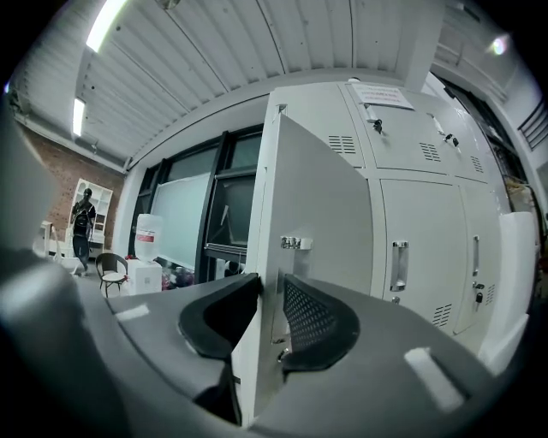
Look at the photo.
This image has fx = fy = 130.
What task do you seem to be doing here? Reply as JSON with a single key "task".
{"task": "moving a metal locker door to open or close it"}

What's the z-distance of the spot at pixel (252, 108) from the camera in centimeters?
121.9 cm

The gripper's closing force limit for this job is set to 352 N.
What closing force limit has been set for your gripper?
The closing force limit is set to 352 N.

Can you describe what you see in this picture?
A wide-angle view shows a gripper's dark jaws at the edge of an open pale metal locker door, with more lockers on the right and a room with windows, a chair and a dark-clothed figure on the left.

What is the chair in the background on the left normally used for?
It is normally used for sitting on.

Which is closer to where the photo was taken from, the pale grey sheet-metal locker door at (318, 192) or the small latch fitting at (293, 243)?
the small latch fitting

